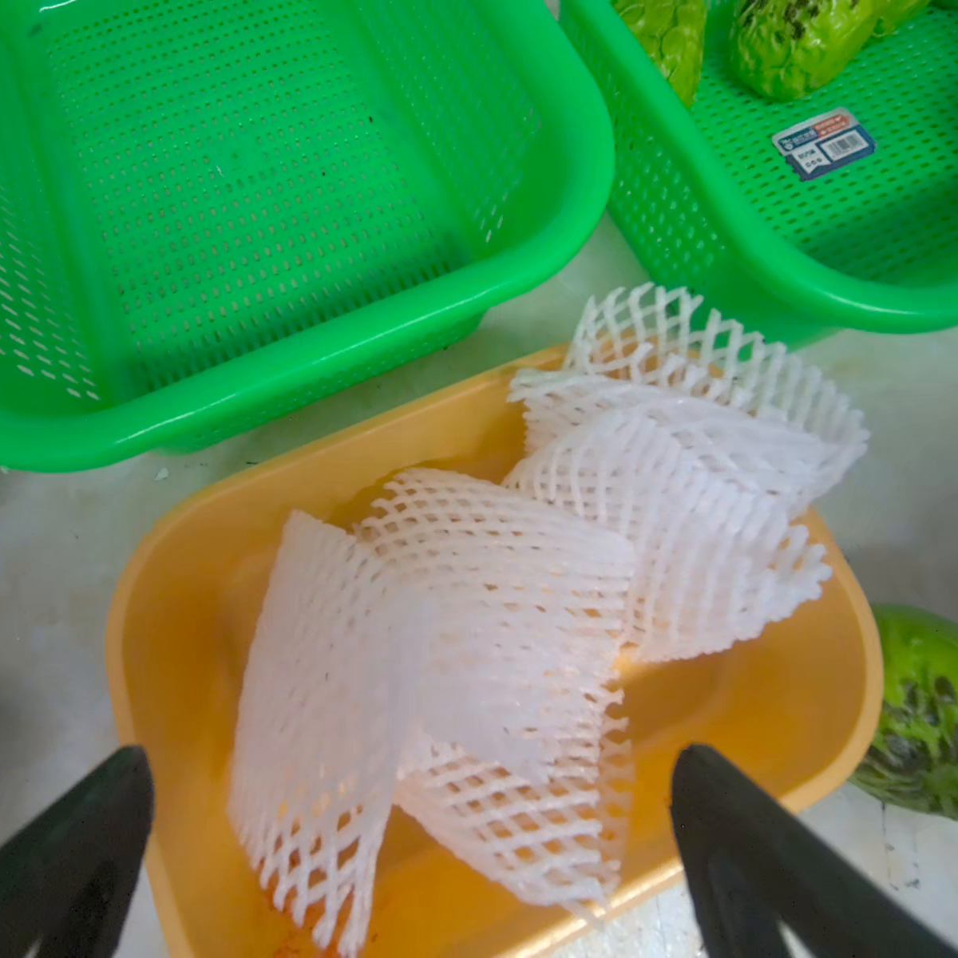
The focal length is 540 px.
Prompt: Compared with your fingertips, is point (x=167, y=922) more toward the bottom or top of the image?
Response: bottom

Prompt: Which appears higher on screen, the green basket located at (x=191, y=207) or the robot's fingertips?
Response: the green basket located at (x=191, y=207)

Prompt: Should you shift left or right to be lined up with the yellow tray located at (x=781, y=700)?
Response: right

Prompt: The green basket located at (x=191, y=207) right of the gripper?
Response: no

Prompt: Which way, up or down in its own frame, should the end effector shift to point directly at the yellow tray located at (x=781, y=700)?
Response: down

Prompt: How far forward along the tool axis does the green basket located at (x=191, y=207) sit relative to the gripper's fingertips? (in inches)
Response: 10.7 in

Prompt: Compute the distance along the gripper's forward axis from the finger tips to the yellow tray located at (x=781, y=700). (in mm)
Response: 77 mm

